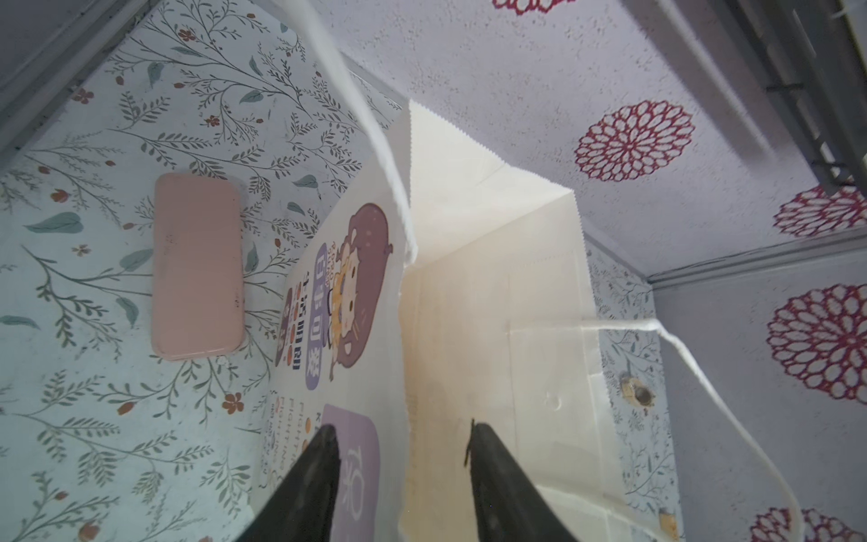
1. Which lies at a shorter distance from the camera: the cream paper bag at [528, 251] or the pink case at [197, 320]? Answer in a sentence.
Between the cream paper bag at [528, 251] and the pink case at [197, 320], the one closer to the camera is the cream paper bag.
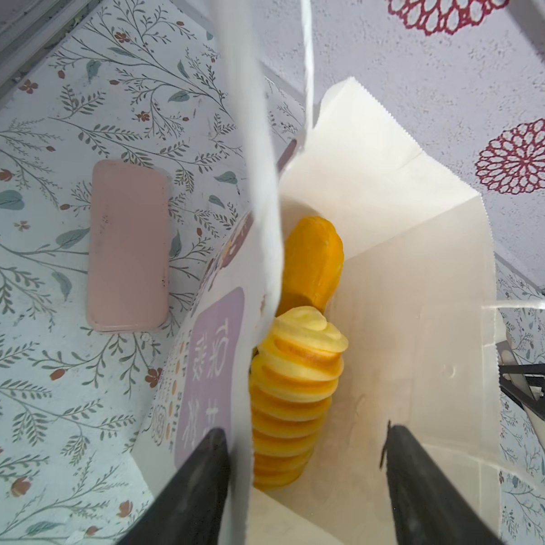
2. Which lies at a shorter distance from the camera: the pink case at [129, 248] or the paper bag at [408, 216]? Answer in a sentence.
Between the pink case at [129, 248] and the paper bag at [408, 216], the one closer to the camera is the paper bag.
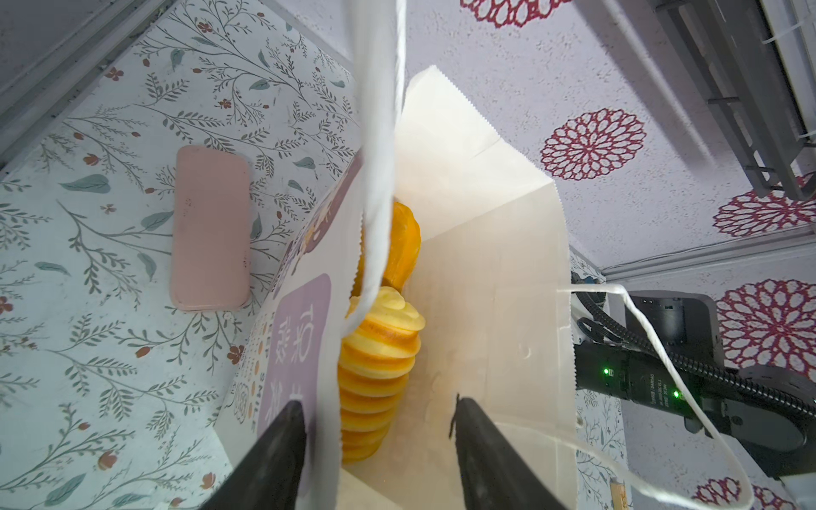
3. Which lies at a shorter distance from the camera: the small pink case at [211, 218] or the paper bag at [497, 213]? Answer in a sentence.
Between the small pink case at [211, 218] and the paper bag at [497, 213], the one closer to the camera is the paper bag.
